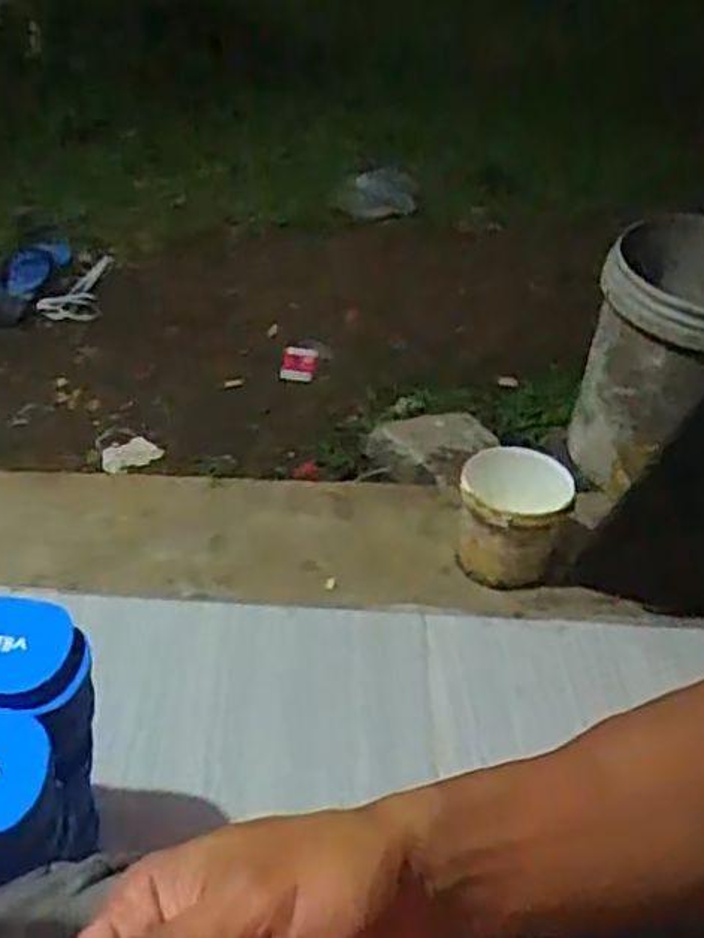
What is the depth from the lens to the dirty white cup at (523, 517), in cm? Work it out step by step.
Edges: (516, 446), (516, 588)
True span across the view ≈ 16.5 cm
Span in the image = 588 - 446 = 142 px
Focal length ≈ 910 px
Depth = focal length * true span / span in the image = 910 * 16.5 / 142 = 105.7 cm
